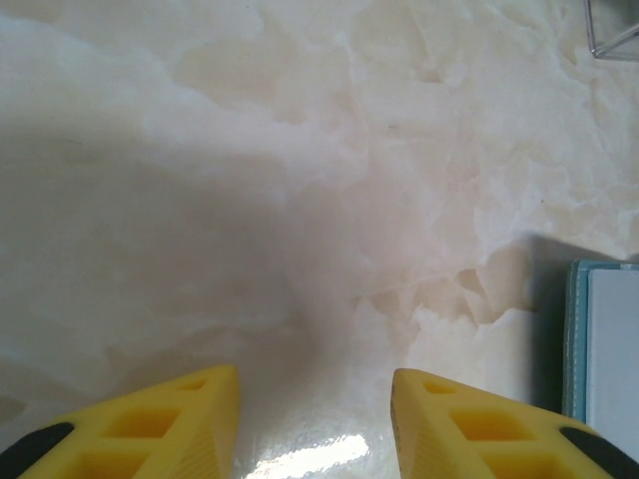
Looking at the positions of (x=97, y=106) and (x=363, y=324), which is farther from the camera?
(x=363, y=324)

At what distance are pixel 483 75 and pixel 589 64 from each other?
2.93 inches

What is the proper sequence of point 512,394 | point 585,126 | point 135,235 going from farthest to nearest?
1. point 585,126
2. point 512,394
3. point 135,235

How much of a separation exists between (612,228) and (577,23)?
0.308 feet

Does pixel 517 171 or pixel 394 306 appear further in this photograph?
pixel 517 171

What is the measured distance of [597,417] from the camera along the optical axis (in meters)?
0.147

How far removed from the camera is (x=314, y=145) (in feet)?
0.357

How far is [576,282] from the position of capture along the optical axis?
141 mm

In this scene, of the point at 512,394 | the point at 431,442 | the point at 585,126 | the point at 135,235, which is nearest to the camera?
the point at 431,442

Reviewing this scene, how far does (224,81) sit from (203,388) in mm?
72

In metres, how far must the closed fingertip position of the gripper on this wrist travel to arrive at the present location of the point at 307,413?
0.016

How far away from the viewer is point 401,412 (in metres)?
0.085

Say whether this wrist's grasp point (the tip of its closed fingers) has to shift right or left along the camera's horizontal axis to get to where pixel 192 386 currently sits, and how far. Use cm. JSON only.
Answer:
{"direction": "left", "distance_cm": 2.5}

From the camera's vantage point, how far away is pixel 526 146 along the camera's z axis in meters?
0.153

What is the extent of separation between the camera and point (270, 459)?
100mm

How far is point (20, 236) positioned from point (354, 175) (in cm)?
8.2

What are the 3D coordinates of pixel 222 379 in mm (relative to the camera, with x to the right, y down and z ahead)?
(-19, 28, 81)

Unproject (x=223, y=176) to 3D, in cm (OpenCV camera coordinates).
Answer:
(-2.2, -1.6, 9.7)

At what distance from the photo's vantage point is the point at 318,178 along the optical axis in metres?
0.109

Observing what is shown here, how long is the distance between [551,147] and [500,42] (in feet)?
0.156

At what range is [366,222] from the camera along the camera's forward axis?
4.57 inches

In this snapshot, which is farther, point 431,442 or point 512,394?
point 512,394

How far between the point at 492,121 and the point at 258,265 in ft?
0.344

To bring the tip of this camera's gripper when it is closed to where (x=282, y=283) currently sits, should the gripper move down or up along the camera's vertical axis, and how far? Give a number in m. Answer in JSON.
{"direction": "up", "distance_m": 0.024}

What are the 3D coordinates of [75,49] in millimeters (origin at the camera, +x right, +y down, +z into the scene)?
(-51, -41, 83)

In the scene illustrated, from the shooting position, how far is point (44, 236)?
79 millimetres

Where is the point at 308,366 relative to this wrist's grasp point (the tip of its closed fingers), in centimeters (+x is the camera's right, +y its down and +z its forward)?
(-0.2, -0.1, 1.2)
